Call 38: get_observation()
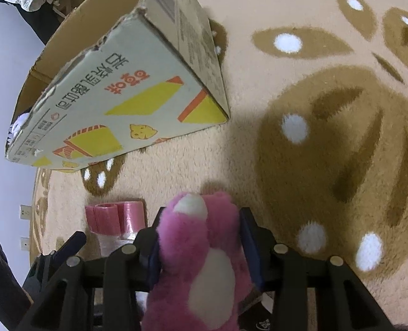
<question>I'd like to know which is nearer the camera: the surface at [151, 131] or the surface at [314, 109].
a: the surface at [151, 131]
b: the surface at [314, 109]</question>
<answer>b</answer>
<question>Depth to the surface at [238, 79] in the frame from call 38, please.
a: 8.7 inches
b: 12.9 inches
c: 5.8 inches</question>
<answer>c</answer>
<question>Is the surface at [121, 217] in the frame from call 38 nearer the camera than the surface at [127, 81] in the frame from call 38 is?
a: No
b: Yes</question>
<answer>a</answer>
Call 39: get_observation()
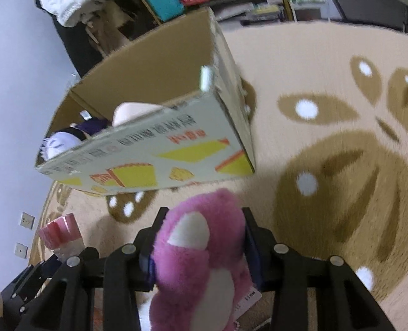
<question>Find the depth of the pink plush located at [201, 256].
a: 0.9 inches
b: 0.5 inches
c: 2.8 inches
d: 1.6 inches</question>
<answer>c</answer>
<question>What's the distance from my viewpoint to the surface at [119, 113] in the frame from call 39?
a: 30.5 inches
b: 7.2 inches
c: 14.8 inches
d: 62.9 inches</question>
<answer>b</answer>
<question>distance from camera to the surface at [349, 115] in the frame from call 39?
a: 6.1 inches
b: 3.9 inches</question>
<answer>a</answer>
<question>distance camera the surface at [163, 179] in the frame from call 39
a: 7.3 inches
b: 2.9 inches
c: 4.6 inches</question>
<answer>a</answer>
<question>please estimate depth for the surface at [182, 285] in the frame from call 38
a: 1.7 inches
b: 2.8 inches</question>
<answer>b</answer>
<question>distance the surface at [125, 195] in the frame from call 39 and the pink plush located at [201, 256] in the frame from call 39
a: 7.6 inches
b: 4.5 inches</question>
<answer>a</answer>
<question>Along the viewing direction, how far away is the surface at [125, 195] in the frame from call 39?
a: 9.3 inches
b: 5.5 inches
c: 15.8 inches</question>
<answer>a</answer>
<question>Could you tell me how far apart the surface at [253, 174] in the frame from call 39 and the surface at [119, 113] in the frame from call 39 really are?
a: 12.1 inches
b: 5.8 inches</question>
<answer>b</answer>
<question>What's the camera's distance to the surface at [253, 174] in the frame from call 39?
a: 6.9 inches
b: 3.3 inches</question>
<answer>a</answer>
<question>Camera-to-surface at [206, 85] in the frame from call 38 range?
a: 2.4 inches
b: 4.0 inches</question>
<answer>b</answer>
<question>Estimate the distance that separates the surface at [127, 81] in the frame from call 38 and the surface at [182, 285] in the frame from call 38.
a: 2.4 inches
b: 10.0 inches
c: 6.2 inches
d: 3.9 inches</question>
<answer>d</answer>
